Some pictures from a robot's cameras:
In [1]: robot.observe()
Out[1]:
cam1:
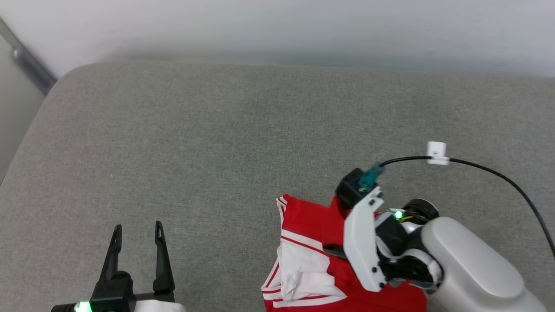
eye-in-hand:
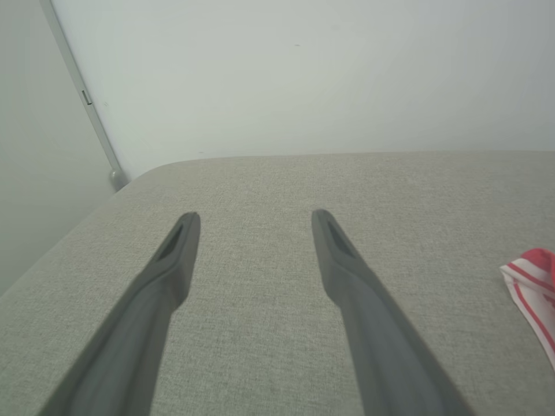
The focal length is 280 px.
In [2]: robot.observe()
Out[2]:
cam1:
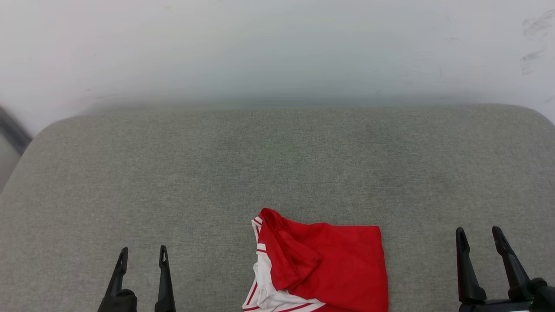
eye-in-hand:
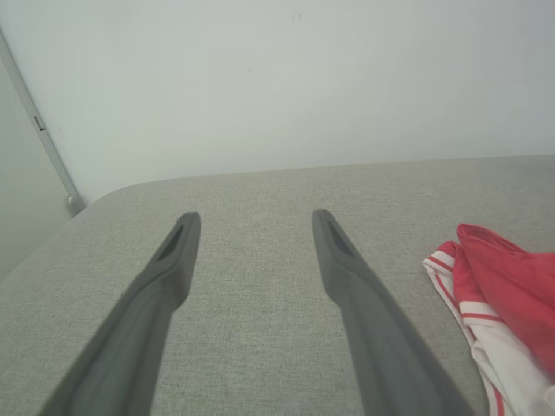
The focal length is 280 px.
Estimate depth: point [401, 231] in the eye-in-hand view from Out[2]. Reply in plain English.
Maybe 31.5 cm.
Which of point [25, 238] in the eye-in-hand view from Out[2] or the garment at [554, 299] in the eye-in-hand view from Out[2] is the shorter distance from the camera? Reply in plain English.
The garment at [554, 299] in the eye-in-hand view from Out[2] sits closer.
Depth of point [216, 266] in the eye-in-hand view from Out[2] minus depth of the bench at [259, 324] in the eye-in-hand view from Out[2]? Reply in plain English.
5.9 cm farther.
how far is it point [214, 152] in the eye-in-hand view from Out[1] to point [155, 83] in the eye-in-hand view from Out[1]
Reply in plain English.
Somewhere around 21.6 cm.
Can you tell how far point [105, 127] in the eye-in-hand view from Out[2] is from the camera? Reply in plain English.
Maybe 69.6 cm.
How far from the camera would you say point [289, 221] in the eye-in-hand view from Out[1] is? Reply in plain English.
Around 31.9 cm.
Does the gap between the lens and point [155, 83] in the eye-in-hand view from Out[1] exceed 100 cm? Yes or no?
No
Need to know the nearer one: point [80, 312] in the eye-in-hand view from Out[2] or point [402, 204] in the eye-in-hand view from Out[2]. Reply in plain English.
That's point [80, 312] in the eye-in-hand view from Out[2].
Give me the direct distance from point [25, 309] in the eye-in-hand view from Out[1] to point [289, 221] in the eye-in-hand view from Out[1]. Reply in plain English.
My estimate is 28.1 cm.
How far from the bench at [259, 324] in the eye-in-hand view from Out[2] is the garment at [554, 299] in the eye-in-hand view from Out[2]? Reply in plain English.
Somewhere around 20.4 cm.
